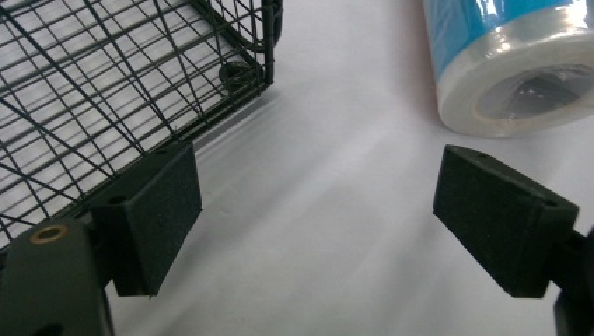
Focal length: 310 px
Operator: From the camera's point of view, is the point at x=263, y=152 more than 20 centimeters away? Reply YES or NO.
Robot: NO.
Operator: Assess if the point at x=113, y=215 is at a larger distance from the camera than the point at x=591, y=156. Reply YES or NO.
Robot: NO.
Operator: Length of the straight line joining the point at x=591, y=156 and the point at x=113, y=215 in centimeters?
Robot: About 21.9 centimeters, straight-line.
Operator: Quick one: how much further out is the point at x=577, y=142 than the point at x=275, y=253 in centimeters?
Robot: Just about 2.3 centimeters.
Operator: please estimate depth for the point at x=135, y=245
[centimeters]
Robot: I'd estimate 6.8 centimeters.
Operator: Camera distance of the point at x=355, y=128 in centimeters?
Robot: Roughly 16.8 centimeters from the viewpoint.
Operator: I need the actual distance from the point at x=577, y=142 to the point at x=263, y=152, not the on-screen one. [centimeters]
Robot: 16.9 centimeters or so.
